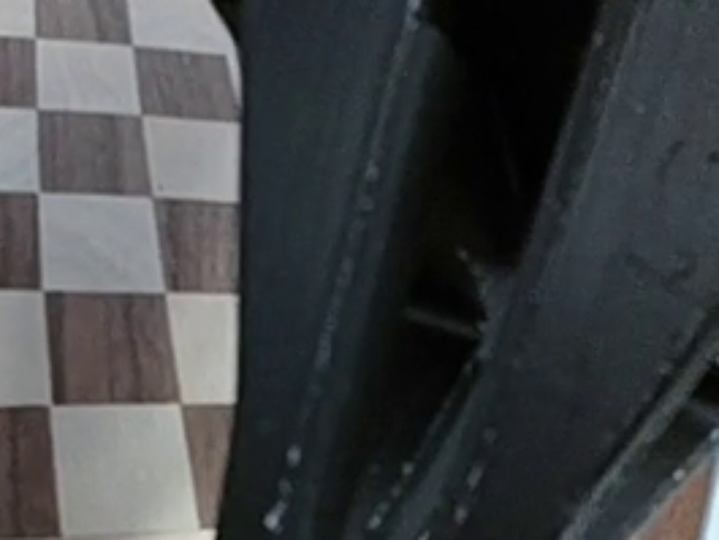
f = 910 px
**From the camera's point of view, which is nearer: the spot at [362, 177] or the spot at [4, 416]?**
spot at [362, 177]

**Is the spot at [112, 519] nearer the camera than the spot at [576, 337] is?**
No.

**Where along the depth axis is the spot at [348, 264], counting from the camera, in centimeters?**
7.9

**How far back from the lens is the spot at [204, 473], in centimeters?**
19.3

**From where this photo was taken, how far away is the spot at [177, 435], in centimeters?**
19.6

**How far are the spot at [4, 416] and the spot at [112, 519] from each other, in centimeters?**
3.3

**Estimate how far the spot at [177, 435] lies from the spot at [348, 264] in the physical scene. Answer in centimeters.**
12.9

